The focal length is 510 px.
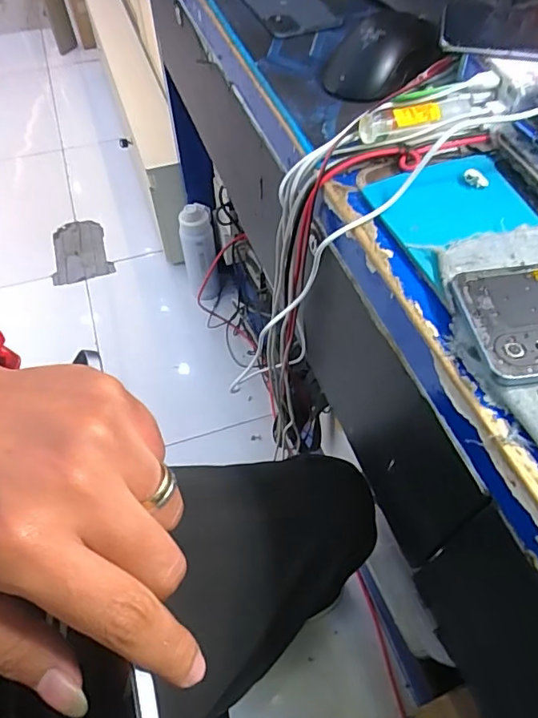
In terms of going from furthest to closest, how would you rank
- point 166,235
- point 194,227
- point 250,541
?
1. point 166,235
2. point 194,227
3. point 250,541

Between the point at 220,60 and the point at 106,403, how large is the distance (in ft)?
1.810

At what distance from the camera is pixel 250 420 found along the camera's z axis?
1169 millimetres

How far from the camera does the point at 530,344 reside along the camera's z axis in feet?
0.874

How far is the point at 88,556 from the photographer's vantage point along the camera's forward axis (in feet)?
0.542

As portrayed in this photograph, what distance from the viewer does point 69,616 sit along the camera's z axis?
0.160 metres

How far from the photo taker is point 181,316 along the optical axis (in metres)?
1.401

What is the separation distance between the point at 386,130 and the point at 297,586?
0.372 metres

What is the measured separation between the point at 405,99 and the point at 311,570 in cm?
39.2

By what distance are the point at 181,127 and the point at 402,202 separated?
2.712ft

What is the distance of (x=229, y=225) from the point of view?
1178 mm

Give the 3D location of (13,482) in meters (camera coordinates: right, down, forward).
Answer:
(-0.083, 0.040, 0.166)

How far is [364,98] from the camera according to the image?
17.38 inches

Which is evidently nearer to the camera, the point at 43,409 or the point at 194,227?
the point at 43,409

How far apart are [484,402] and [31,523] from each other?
21.7 cm

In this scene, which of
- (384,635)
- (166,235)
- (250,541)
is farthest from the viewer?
(166,235)

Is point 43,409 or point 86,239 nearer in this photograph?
point 43,409

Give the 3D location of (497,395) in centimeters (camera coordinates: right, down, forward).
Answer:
(11.8, 1.9, 26.4)

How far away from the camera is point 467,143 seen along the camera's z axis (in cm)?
38.5

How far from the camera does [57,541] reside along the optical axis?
0.161 m

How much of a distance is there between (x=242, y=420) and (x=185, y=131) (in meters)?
0.626

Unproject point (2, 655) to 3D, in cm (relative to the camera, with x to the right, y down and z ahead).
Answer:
(-9.3, 10.3, 17.8)

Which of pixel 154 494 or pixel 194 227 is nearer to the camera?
pixel 154 494
